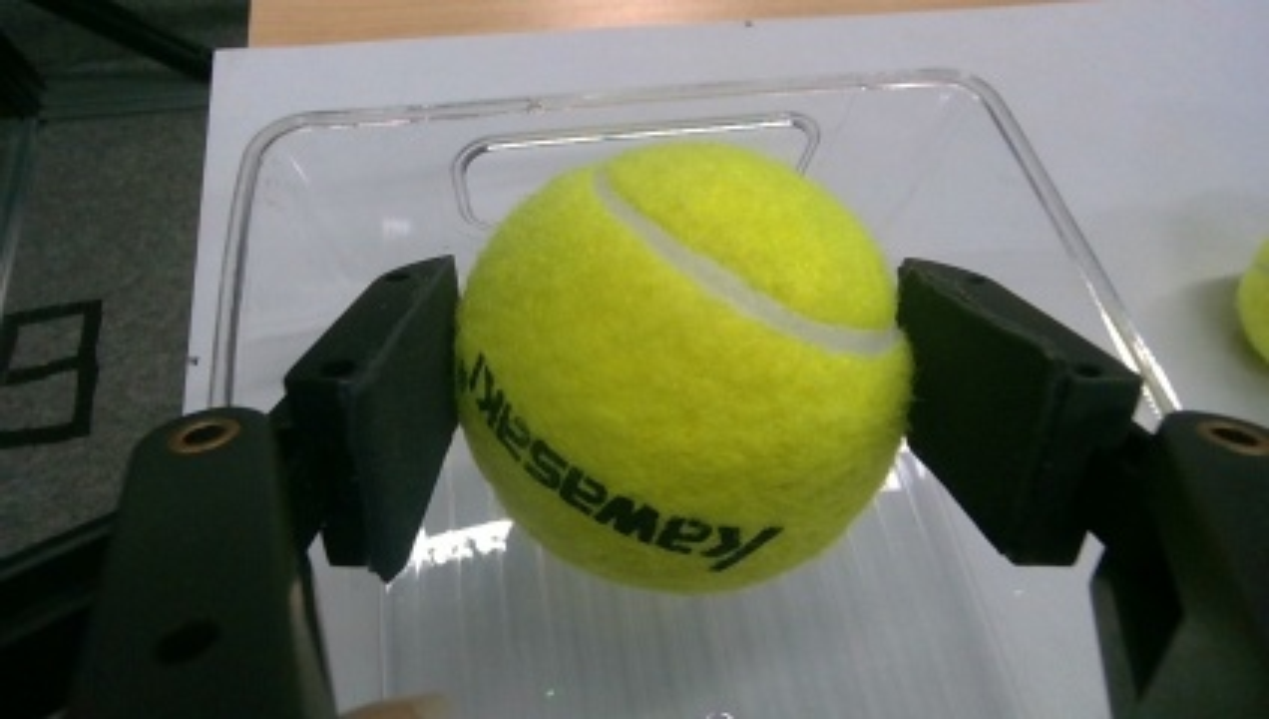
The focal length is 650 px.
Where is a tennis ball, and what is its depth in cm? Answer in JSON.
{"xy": [683, 360], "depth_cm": 8.1}
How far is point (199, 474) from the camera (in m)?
0.067
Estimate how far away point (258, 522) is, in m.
0.061
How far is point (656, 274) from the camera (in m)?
0.083
